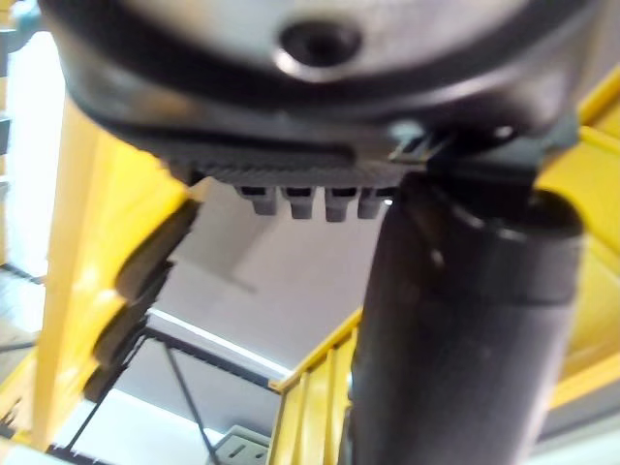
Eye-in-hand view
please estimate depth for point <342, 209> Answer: 10.4 cm
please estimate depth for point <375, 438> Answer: 6.4 cm
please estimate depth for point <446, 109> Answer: 4.7 cm
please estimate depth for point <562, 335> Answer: 4.6 cm
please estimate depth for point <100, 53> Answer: 4.5 cm
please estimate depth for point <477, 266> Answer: 4.6 cm
